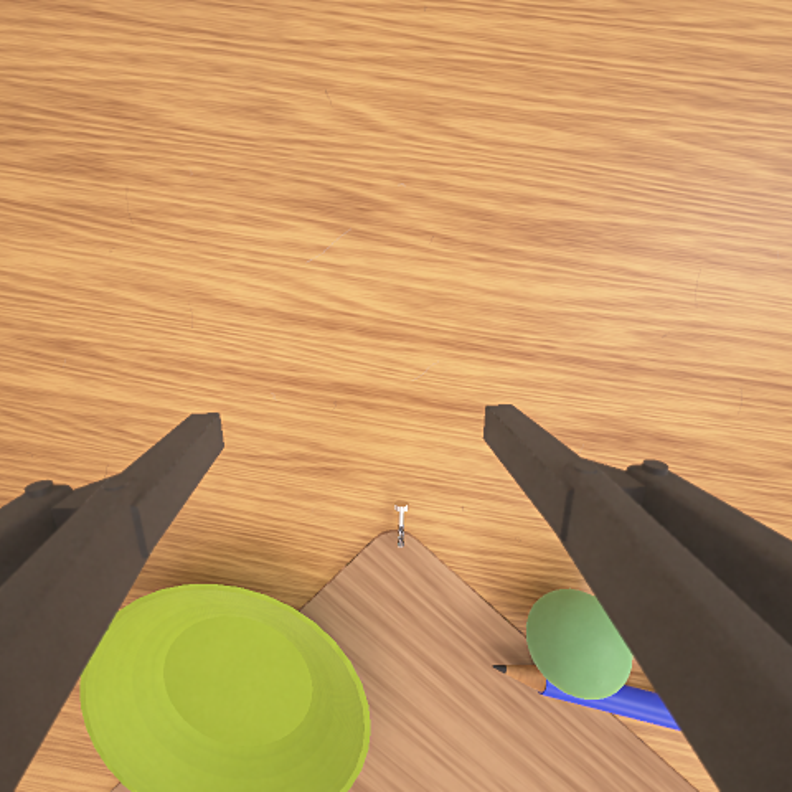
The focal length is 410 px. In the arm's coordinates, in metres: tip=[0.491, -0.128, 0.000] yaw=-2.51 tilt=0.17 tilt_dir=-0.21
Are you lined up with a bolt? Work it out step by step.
Bolt: at (401, 507)
Spot straight below the gripper: (368, 393)
Offset right in the image ≈ 0.016 m
Offset up in the image ≈ -0.053 m
Image right, in the arm's axes = (cos(yaw), sin(yaw)) = (cos(-2.51), sin(-2.51)) = (-0.807, -0.590)
Image up, in the arm's axes = (-sin(yaw), cos(yaw)) = (0.590, -0.807)
Move = offset right × image right + offset up × image up = 0.016 × (-0.807, -0.590) + (-0.053) × (0.590, -0.807) = (-0.044, 0.033) m
New position = tip + move = (0.491, -0.128) + (-0.044, 0.033) = (0.447, -0.095) m
Distance to move = √((-0.044)² + 0.033²) = 0.055 m
Lined up (within 0.02 m)? 0.055 ≥ 0.02, so no
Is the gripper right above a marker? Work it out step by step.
Marker: at (619, 703)
Spot straight below the gripper: (368, 393)
Offset right in the image ≈ 0.120 m
Offset up in the image ≈ -0.149 m
Image right, in the arm's axes = (cos(yaw), sin(yaw)) = (cos(-2.51), sin(-2.51)) = (-0.807, -0.590)
Image up, in the arm's axes = (-sin(yaw), cos(yaw)) = (0.590, -0.807)
Move = offset right × image right + offset up × image up = 0.120 × (-0.807, -0.590) + (-0.149) × (0.590, -0.807) = (-0.185, 0.049) m
New position = tip + move = (0.491, -0.128) + (-0.185, 0.049) = (0.306, -0.079) m
Distance to move = √((-0.185)² + 0.049²) = 0.191 m
Lined up (within 0.02 m)? 0.191 ≥ 0.02, so no
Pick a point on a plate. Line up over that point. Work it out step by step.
Plate: at (223, 697)
Spot straight below the gripper: (368, 393)
Offset right in the image ≈ -0.081 m
Offset up in the image ≈ -0.166 m
Image right, in the arm's axes = (cos(yaw), sin(yaw)) = (cos(-2.51), sin(-2.51)) = (-0.807, -0.590)
Image up, in the arm's axes = (-sin(yaw), cos(yaw)) = (0.590, -0.807)
Move = offset right × image right + offset up × image up = -0.081 × (-0.807, -0.590) + (-0.166) × (0.590, -0.807) = (-0.033, 0.182) m
New position = tip + move = (0.491, -0.128) + (-0.033, 0.182) = (0.458, 0.054) m
Distance to move = √((-0.033)² + 0.182²) = 0.185 m
Lined up to begin with (within 0.02 m)? 0.185 ≥ 0.02, so no
